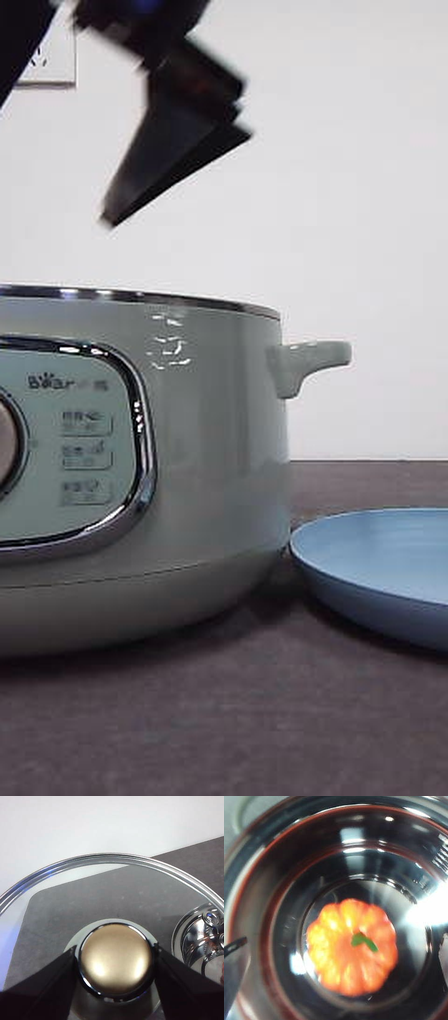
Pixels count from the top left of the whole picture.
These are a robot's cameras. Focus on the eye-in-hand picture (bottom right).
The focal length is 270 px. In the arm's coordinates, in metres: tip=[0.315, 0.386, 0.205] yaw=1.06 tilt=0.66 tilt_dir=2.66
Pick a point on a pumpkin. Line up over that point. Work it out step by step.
Pumpkin: at (351, 947)
Going straight down, the gripper lands at: (346, 956)
Offset right in the image ≈ 0.005 m
Offset up in the image ≈ 0.008 m
Image right, in the arm's axes = (cos(yaw), sin(yaw)) = (cos(1.06), sin(1.06)) = (0.489, 0.872)
Image up, in the arm's axes = (-sin(yaw), cos(yaw)) = (-0.872, 0.489)
Move = offset right × image right + offset up × image up = 0.005 × (0.489, 0.872) + 0.008 × (-0.872, 0.489) = (-0.005, 0.008) m
Goal = tip + move = (0.315, 0.386) + (-0.005, 0.008) = (0.310, 0.394) m
Length of the move = √((-0.005)² + 0.008²) = 0.009 m
Lined up already (within 0.02 m)? 0.009 < 0.02, so yes
